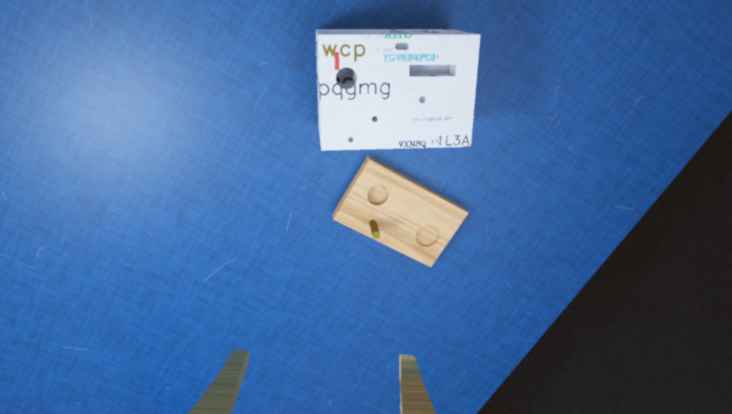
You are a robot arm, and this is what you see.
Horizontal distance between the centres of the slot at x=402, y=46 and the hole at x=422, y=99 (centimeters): 4
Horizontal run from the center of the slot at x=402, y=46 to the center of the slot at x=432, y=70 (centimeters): 3
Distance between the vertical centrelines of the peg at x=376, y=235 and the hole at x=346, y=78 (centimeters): 14
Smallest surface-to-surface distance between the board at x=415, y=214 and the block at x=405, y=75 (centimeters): 3
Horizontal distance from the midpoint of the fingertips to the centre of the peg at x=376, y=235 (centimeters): 9
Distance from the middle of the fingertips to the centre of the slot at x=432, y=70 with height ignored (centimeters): 11
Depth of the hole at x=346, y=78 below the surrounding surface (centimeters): 3
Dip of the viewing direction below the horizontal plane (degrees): 67
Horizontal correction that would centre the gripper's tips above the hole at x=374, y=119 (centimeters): 6
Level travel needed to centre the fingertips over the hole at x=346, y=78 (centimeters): 7
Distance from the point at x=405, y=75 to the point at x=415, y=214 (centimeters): 15
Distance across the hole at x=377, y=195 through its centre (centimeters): 2
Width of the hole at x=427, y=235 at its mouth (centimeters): 2
